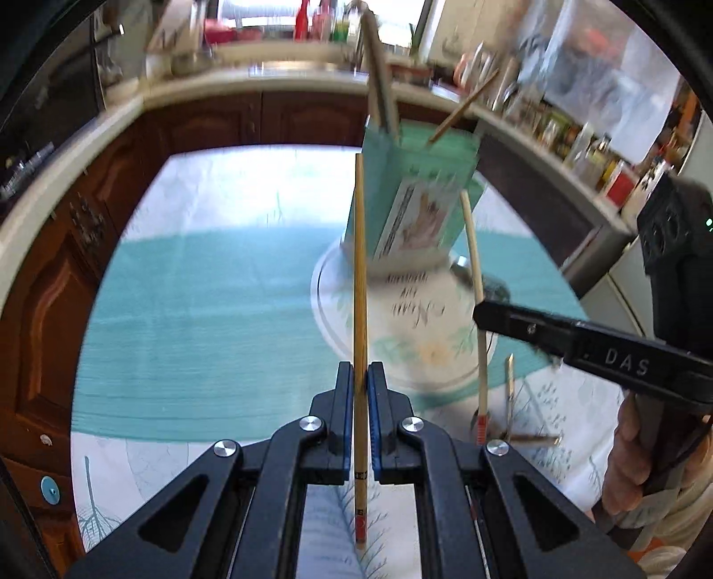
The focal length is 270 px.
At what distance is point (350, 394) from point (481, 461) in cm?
5.4

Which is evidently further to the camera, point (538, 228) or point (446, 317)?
point (538, 228)

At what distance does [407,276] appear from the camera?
1.028 ft

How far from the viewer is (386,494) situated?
0.599 feet

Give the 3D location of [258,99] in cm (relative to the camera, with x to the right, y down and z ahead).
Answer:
(-28.9, -60.6, 61.9)

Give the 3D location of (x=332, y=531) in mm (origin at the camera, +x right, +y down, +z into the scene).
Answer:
(-18, 178, 156)

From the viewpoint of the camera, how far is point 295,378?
0.758ft

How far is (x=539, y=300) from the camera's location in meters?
0.339

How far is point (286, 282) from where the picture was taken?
0.293m

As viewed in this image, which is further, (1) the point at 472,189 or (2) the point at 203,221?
(2) the point at 203,221

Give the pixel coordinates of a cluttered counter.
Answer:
(579, 142)

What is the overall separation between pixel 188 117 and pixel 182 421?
33.46 inches

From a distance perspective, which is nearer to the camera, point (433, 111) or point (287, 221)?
point (287, 221)

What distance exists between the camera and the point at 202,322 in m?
0.243

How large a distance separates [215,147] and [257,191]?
530 mm

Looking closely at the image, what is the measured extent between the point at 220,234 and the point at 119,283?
15.2cm

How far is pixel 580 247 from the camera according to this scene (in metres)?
0.547

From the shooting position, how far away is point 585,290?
583 mm

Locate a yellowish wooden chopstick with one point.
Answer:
(359,267)
